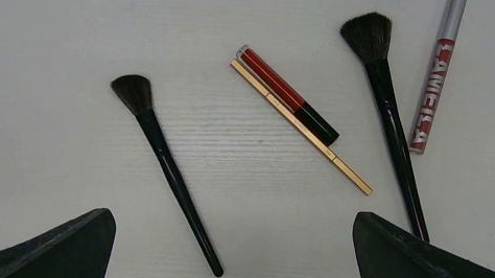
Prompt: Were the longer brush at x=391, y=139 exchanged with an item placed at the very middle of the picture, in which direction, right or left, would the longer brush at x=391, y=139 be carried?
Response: Left.

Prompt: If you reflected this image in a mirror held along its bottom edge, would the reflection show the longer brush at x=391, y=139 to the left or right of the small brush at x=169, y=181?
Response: Right.

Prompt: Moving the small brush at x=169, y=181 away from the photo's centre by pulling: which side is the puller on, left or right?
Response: Left.

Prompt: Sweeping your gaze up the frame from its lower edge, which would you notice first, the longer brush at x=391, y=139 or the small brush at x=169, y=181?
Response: The small brush.

